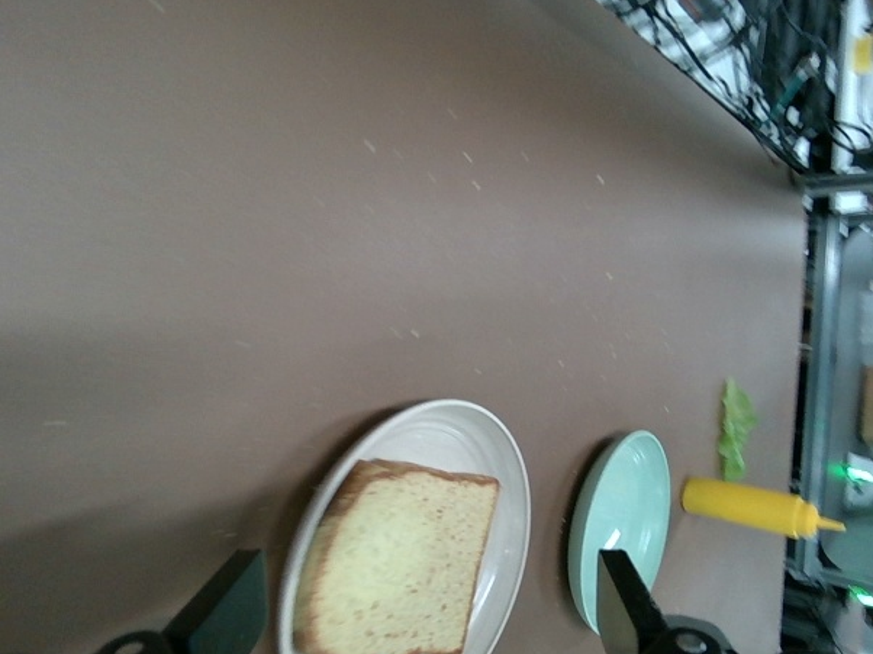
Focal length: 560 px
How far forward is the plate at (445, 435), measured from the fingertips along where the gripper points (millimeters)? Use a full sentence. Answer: Along the tool axis, the plate at (445, 435) sits beyond the tool tip by 196 millimeters.
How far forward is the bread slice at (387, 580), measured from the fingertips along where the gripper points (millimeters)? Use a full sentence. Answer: Along the tool axis, the bread slice at (387, 580) sits beyond the tool tip by 149 millimeters.
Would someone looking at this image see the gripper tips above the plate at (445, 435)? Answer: No.
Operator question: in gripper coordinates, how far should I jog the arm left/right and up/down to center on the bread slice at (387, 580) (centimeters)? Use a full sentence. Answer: To line the gripper up with the bread slice at (387, 580) in its own frame, it should move 3.6 centimeters to the left and 8.4 centimeters down.
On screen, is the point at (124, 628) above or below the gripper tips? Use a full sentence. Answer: In the photo, the point at (124, 628) is below the gripper tips.
